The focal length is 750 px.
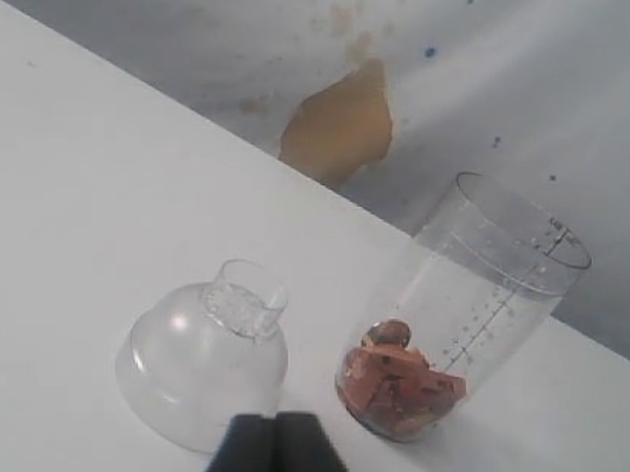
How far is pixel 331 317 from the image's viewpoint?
0.549 meters

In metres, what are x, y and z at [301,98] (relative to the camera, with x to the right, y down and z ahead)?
(-0.017, -0.160, 0.888)

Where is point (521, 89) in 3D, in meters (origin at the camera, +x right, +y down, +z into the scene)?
(0.219, -0.155, 0.829)

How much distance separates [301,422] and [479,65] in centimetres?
76.8

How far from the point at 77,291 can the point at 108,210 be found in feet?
0.339

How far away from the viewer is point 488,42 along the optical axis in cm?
81.9

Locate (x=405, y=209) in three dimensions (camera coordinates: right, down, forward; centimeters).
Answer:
(10.7, -3.2, 90.8)

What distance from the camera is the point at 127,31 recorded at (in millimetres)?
894

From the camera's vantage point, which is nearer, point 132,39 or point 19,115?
point 19,115

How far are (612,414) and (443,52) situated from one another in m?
0.405

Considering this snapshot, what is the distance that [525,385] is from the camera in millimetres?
620

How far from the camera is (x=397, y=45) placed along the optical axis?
0.842 metres

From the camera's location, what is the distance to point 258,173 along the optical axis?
70.5 centimetres

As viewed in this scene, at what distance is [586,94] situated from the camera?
81.5 cm

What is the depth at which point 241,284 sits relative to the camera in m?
0.395

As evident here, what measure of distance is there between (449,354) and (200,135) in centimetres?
37.0

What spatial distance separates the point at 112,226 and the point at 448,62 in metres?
0.471

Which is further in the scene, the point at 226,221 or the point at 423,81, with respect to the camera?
the point at 423,81

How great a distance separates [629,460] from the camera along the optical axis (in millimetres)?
604

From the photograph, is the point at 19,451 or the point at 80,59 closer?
the point at 19,451

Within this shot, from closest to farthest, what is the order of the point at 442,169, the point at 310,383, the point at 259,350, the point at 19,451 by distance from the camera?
the point at 19,451, the point at 259,350, the point at 310,383, the point at 442,169

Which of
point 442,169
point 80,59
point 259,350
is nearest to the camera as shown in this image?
point 259,350

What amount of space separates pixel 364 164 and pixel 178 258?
1.406 ft
